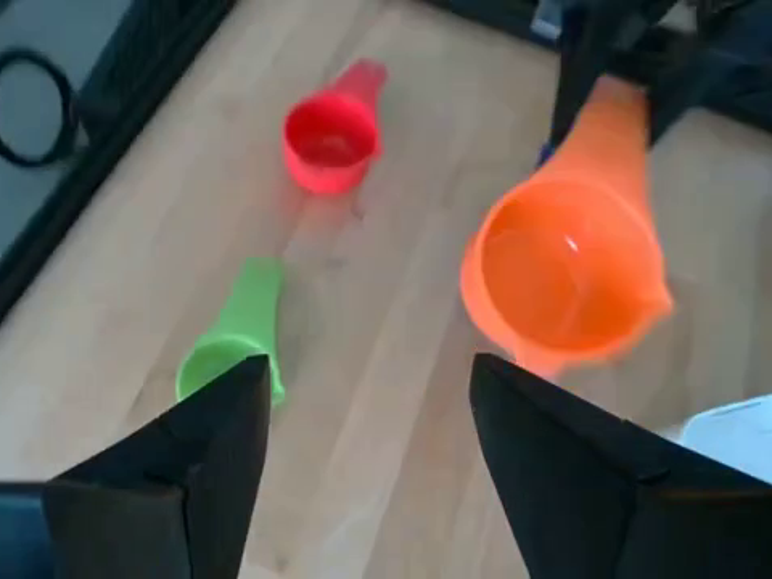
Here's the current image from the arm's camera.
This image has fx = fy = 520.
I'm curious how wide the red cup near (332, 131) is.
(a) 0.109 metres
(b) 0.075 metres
b
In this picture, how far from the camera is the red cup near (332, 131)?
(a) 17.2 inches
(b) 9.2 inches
a
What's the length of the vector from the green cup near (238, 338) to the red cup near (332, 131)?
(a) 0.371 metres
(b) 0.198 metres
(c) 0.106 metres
b
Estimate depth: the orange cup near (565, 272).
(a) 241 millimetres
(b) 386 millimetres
a
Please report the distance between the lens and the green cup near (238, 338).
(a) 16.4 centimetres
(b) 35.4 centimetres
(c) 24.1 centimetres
b
